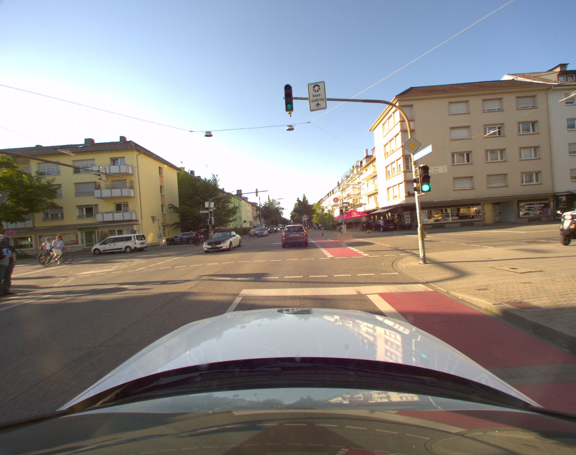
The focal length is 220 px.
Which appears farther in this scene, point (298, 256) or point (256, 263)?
point (298, 256)

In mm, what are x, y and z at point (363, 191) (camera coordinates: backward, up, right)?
(-38998, 6199, 12940)

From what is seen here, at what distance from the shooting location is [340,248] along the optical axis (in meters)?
11.9

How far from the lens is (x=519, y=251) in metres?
7.62

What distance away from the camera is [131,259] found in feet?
46.7

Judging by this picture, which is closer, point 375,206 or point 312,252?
point 312,252

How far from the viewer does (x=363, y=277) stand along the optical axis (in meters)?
5.82

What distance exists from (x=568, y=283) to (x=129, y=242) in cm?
2665

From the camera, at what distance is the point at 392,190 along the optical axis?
90.2 feet

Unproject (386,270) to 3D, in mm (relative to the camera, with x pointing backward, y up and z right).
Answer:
(-6624, -1330, 2912)

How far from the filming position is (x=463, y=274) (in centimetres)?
538

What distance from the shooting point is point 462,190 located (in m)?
23.7

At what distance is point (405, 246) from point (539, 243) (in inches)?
201

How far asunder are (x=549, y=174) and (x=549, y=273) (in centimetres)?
3024

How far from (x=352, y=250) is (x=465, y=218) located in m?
21.4

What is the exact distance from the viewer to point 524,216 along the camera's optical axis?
2356 centimetres

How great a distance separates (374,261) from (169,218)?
109ft

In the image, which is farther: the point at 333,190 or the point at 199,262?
the point at 333,190

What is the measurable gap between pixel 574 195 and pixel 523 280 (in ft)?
129

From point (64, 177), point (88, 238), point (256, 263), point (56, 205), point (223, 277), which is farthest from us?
point (88, 238)

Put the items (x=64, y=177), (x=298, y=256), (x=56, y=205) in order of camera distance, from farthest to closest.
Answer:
(x=64, y=177), (x=56, y=205), (x=298, y=256)

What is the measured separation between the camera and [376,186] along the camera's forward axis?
33.6 metres

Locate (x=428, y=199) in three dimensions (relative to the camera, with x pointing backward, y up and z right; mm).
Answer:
(-23727, 2873, 15053)
